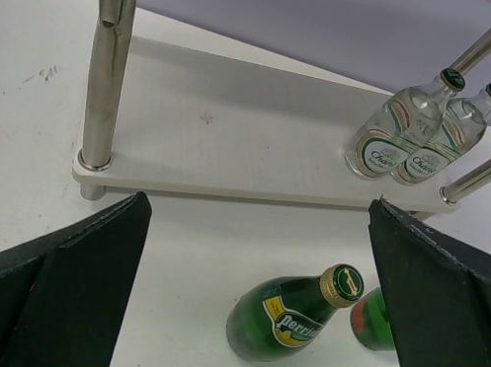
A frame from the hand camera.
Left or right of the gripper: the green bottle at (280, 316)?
right
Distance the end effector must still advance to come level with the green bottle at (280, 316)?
about 0.017 meters
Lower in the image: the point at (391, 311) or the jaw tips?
the point at (391, 311)
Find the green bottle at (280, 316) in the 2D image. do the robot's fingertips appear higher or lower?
higher
